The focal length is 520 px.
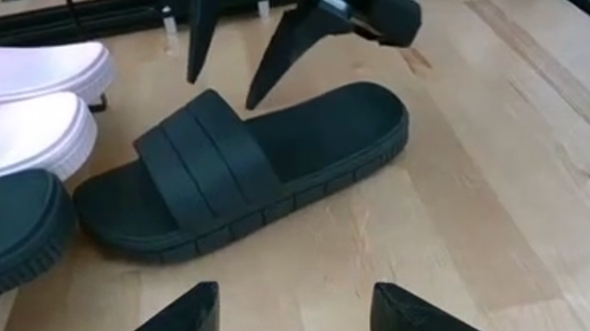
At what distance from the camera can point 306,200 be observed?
34.4cm

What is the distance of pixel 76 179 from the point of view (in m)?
0.400

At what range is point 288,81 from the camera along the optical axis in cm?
48.9

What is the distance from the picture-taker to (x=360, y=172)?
361mm

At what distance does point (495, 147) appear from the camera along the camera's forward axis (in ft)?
1.290

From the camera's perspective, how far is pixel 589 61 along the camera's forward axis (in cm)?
47.1

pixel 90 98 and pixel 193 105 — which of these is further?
pixel 90 98

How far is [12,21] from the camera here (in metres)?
0.619

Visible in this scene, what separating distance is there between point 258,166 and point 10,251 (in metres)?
0.144

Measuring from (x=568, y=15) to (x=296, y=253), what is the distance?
39.0 centimetres

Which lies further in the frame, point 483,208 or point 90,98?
point 90,98

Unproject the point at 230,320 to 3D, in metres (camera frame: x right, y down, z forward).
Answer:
(-0.037, 0.089, 0.291)

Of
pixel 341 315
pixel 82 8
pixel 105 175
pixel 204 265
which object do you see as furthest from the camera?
pixel 82 8

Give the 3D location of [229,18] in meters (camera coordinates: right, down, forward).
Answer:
(-0.077, -0.166, 0.605)

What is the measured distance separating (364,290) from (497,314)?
7.2cm

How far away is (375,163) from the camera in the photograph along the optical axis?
36.4 centimetres

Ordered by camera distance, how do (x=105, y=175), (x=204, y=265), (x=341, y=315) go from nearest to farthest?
(x=341, y=315)
(x=204, y=265)
(x=105, y=175)

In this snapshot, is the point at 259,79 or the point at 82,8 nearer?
the point at 259,79

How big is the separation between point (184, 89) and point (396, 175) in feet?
0.743

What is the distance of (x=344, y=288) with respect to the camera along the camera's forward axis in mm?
303

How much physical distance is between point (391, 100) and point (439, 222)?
0.099 meters

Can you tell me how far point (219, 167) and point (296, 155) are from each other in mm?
61

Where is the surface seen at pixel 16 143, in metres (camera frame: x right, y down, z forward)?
(-0.174, -0.014, 0.313)
